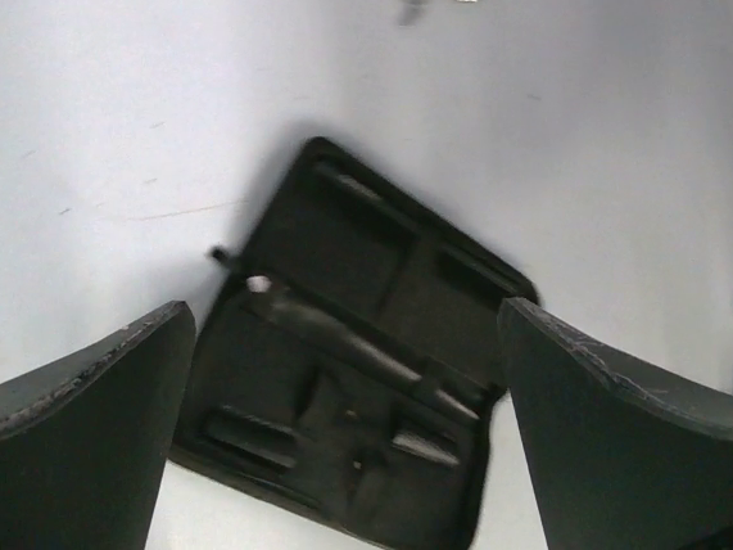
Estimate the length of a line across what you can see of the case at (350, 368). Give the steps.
Real size ~ 20.9 cm
Edges: (309, 517), (400, 189)
Size in pixels = sqrt((400 - 309)**2 + (517 - 189)**2) = 340 px
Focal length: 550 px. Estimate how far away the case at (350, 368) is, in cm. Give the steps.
Depth = focal length * real size / size in pixels = 550 * 20.9 / 340 = 33.8 cm
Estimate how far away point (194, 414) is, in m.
0.290
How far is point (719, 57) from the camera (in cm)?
52.0
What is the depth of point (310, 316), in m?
0.349
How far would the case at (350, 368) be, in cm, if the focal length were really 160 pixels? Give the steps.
Depth = focal length * real size / size in pixels = 160 * 20.9 / 340 = 9.8 cm
